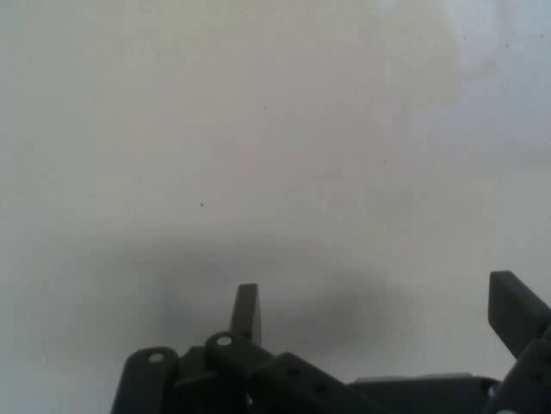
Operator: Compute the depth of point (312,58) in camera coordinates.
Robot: 261 mm
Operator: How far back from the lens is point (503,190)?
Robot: 275 mm
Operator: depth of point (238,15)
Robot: 256 mm
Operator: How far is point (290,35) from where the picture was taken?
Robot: 259 mm
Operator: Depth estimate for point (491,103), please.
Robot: 269 mm
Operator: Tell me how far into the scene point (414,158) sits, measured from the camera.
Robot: 271 mm
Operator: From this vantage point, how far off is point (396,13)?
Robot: 260 mm
